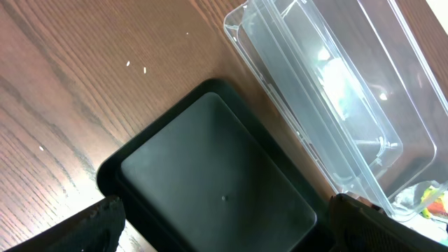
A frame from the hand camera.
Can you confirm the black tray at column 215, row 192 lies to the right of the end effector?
No
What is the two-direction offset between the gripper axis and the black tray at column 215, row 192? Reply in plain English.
The in-plane displacement from the gripper axis to the black tray at column 215, row 192 amounts to 0.5 in to the left and 5.5 in down.
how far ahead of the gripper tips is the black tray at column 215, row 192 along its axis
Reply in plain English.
Measured along the approach axis, the fingertips are short of the black tray at column 215, row 192 by 6.4 in.
